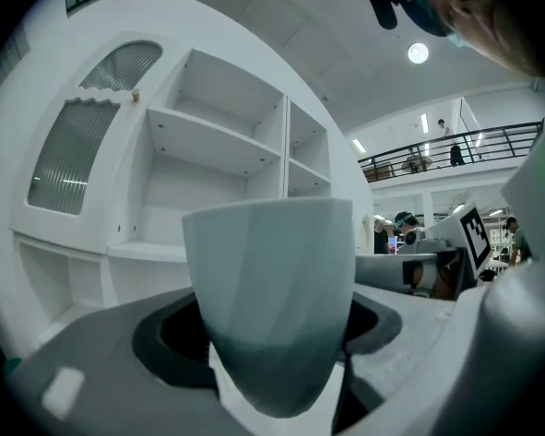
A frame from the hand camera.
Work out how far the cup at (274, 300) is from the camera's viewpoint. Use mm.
49 mm.
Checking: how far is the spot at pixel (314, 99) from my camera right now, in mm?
1079 mm.
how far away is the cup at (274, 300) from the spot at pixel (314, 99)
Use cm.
163.2 cm.
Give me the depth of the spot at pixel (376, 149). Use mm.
3558 mm.
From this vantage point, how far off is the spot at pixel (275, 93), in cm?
45.3 cm.
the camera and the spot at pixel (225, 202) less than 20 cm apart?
No.
